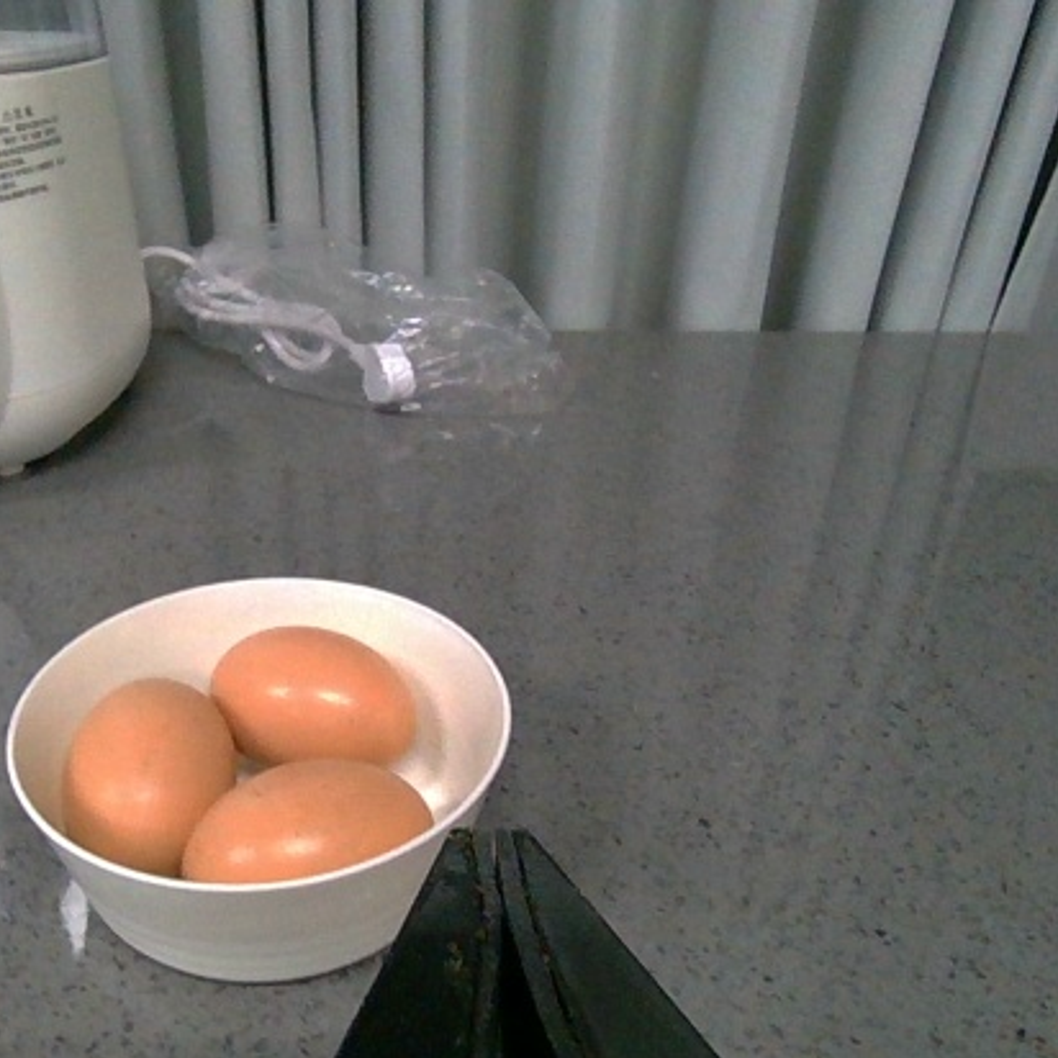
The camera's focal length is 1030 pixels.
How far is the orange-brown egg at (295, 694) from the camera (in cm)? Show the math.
Physical size ≈ 5.2 cm
Opposite edges: (211, 692), (411, 697)
Apparent size = √((411 − 211)² + (697 − 692)²) = 200 px
Depth = focal length × physical size ÷ apparent size = 1030 × 5.2 ÷ 200 = 26.8 cm
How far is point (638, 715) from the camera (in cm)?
31.6
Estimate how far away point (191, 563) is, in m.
0.40
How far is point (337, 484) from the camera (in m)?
0.46
